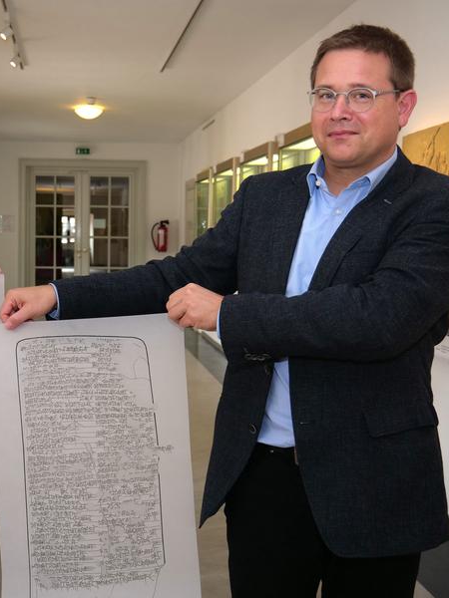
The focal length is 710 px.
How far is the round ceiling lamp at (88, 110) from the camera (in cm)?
865.6
